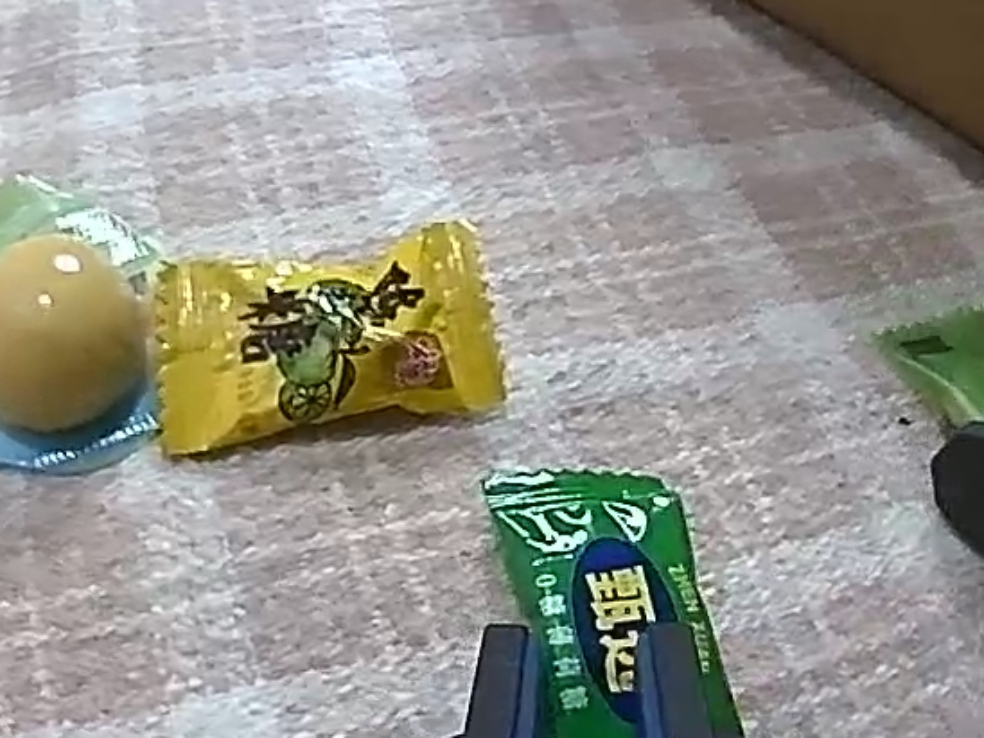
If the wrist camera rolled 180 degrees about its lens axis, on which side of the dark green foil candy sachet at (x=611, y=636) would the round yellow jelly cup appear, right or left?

right

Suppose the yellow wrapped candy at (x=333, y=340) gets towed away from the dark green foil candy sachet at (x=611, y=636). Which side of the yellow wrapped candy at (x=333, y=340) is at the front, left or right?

left

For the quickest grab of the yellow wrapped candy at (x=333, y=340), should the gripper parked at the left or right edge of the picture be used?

left

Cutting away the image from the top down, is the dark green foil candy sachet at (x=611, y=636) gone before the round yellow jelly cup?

no

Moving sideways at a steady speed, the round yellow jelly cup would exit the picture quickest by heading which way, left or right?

left

